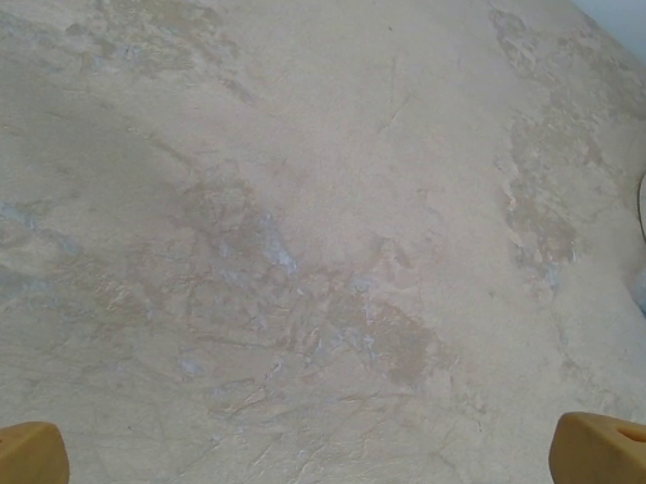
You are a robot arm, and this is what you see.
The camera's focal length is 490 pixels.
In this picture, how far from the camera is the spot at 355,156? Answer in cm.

It's roughly 31.6 cm from the lens.

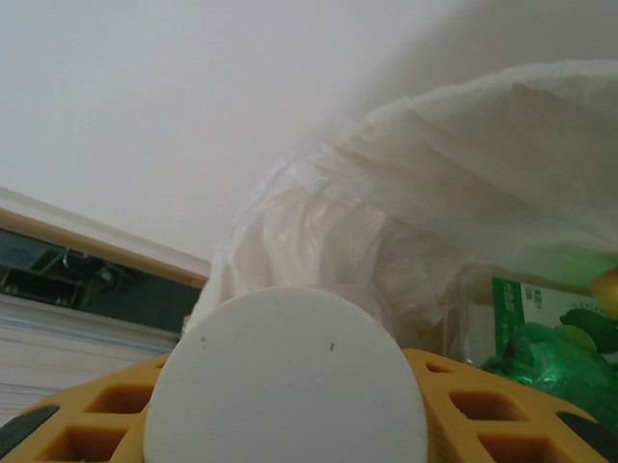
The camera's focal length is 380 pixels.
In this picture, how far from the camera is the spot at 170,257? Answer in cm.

It's roughly 67.1 cm from the lens.

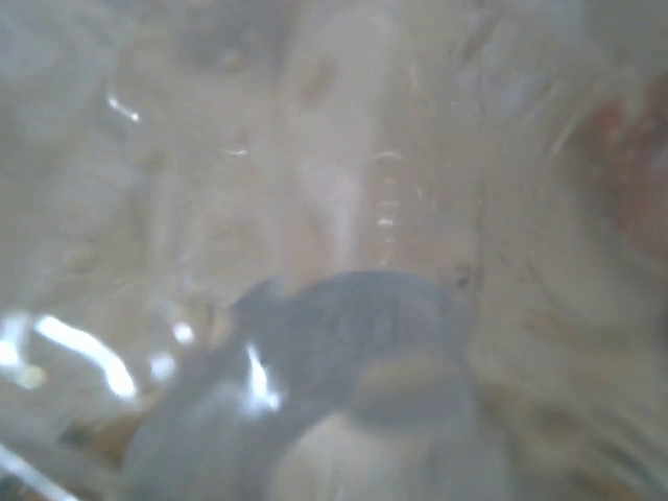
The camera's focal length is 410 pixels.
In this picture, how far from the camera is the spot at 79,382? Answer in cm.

It's roughly 21.1 cm from the lens.

